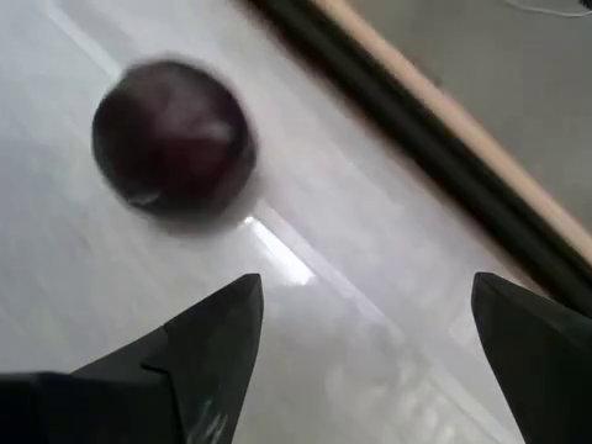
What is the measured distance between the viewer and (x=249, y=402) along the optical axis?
19.7cm

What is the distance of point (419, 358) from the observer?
20.6 centimetres

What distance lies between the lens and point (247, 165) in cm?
19.1

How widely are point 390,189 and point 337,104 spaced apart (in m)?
0.060

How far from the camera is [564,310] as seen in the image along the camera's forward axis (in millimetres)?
77

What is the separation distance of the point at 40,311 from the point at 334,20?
0.219 m

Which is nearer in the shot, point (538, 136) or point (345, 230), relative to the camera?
point (345, 230)

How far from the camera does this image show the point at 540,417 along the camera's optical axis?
0.241ft

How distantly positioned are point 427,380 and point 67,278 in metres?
0.189

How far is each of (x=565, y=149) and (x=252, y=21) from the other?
51.79 inches

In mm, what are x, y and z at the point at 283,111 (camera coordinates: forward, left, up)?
(233, 7, 63)

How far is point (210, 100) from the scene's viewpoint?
17.5cm

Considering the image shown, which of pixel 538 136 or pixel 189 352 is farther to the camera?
pixel 538 136

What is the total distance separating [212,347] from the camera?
7.4 cm

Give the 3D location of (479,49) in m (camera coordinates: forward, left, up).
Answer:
(1.288, -0.610, 0.573)

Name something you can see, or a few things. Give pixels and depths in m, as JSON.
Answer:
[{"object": "ball", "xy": [172, 123], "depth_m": 0.169}]

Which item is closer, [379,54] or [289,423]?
[289,423]

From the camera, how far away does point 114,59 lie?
235 mm
